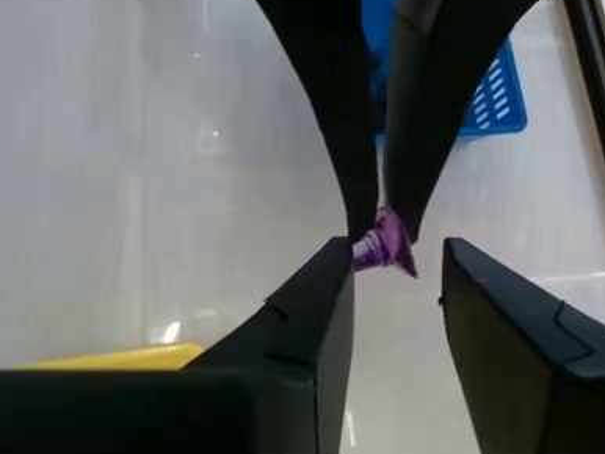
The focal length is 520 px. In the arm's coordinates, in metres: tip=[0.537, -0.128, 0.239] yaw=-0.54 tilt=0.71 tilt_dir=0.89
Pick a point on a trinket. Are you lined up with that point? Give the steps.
Trinket: pixel (383, 241)
Going straight down, the gripper lands at: (332, 333)
Error right in the picture: about -0.004 m
Error up in the picture: about 0.008 m
Picture right, in the arm's axes = (cos(yaw), sin(yaw)) = (cos(-0.54), sin(-0.54)) = (0.858, -0.514)
Picture up, in the arm's axes = (-sin(yaw), cos(yaw)) = (0.514, 0.858)
Move = error right * picture right + error up * picture up = -0.004 * (0.858, -0.514) + 0.008 * (0.514, 0.858) = (0.001, 0.009) m
New position = tip + move = (0.537, -0.128) + (0.001, 0.009) = (0.538, -0.119) m
Length of the move = sqrt(0.001^2 + 0.009^2) = 0.009 m
Lined up (within 0.02 m)? 0.009 < 0.02, so yes
